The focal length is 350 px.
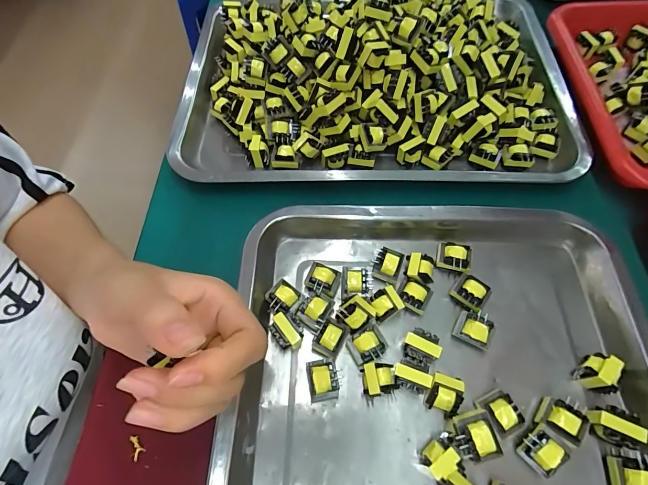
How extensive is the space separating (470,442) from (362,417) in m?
0.070

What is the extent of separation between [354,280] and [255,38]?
26.2cm

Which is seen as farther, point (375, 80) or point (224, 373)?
point (375, 80)

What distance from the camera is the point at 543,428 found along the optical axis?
0.223 metres

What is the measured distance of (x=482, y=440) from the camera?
0.201 m

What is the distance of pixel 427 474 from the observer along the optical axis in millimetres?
228

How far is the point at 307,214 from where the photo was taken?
292mm

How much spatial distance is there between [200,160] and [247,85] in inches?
3.45

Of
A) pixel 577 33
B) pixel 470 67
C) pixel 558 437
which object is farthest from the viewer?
pixel 577 33

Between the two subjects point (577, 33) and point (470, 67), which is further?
point (577, 33)

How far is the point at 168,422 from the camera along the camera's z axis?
17.0 centimetres

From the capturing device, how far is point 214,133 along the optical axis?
1.177 ft

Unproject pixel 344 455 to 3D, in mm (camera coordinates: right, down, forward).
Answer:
(13, 139, 233)

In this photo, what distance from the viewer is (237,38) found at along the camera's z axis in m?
0.376

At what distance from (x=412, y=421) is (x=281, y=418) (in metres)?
0.089

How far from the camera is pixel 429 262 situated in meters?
0.272

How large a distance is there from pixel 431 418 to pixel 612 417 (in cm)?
10.7

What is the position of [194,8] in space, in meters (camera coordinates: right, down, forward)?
(-0.418, -0.758, 1.101)

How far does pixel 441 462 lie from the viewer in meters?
0.210

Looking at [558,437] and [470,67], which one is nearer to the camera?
[558,437]

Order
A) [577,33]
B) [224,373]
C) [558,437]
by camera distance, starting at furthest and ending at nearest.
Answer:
[577,33], [558,437], [224,373]

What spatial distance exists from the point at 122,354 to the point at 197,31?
123.0 centimetres

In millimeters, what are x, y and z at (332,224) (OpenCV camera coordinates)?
(7, -16, 293)
